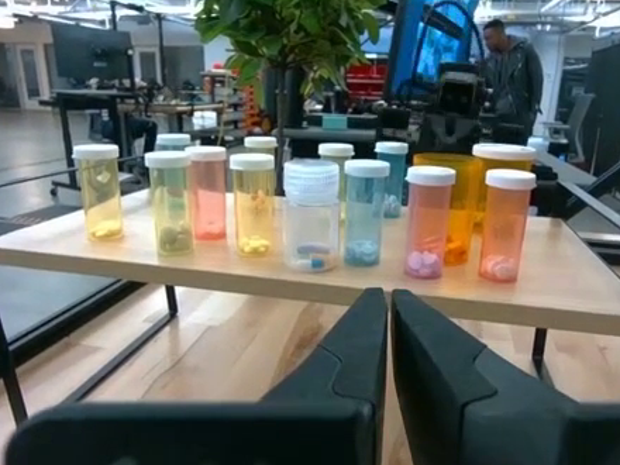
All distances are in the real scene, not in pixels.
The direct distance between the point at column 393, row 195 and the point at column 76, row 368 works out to 39 centimeters.
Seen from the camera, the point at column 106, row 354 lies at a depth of 52 centimeters.
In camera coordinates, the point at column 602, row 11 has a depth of 335 centimeters.
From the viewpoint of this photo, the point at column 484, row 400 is 6 centimeters away.
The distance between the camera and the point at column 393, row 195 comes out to 34 centimeters.
